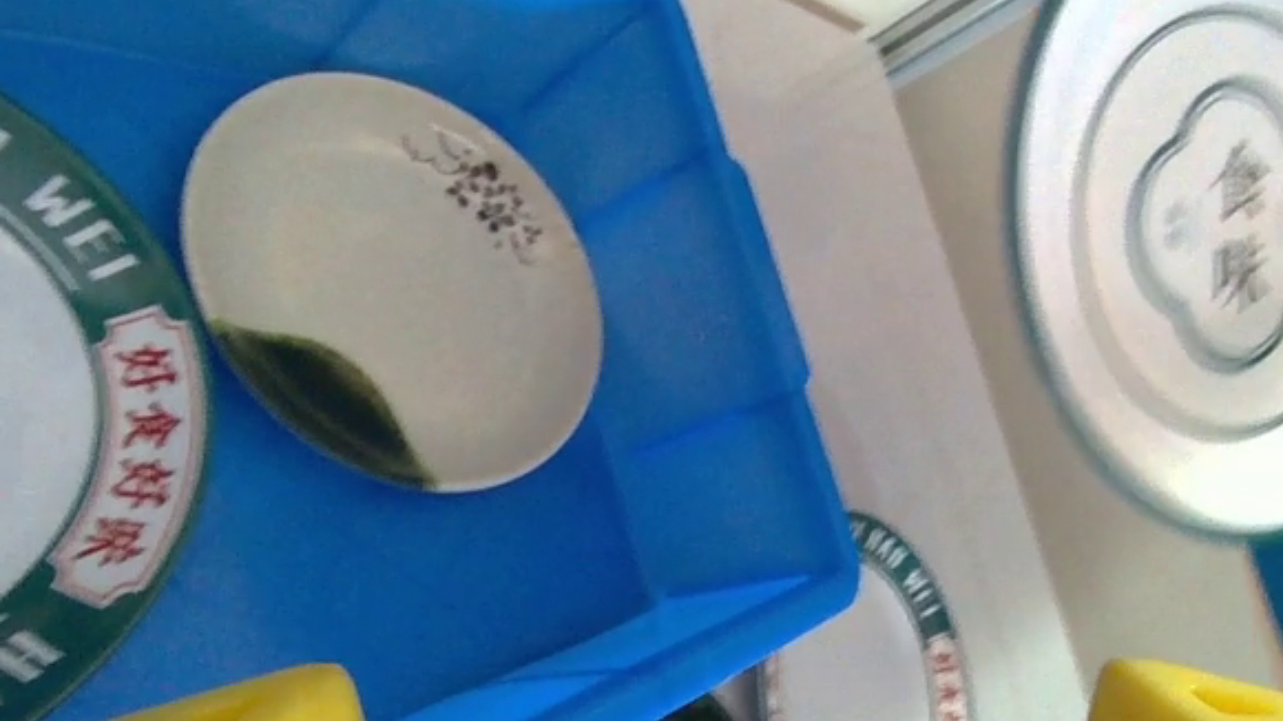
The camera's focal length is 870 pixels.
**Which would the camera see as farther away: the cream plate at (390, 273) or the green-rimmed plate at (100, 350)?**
For the cream plate at (390, 273) versus the green-rimmed plate at (100, 350), the deeper object is the cream plate.

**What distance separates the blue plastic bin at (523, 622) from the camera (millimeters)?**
The camera is separated from the blue plastic bin at (523, 622) by 304 mm.

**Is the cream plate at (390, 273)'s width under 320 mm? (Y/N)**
Y

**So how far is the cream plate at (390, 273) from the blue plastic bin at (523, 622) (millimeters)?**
A string stretched from the cream plate at (390, 273) to the blue plastic bin at (523, 622) would measure 131 mm.

